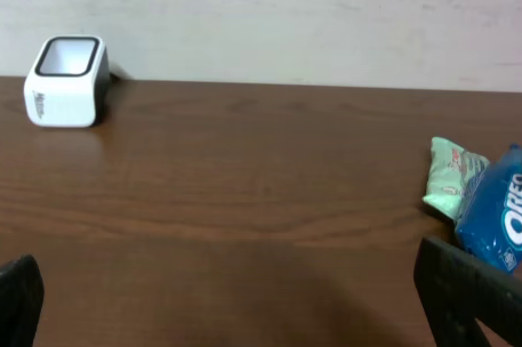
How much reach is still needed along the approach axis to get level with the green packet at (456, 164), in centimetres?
26 centimetres
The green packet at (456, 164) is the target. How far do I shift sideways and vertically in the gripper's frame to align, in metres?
0.24 metres right; 0.10 metres down
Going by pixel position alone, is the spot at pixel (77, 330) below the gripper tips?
yes
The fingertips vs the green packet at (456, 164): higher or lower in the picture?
lower
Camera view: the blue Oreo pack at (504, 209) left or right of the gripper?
right
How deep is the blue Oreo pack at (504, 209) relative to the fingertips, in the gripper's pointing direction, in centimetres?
18 centimetres
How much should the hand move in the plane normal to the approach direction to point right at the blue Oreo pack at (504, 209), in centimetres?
23 centimetres right; 10 centimetres down
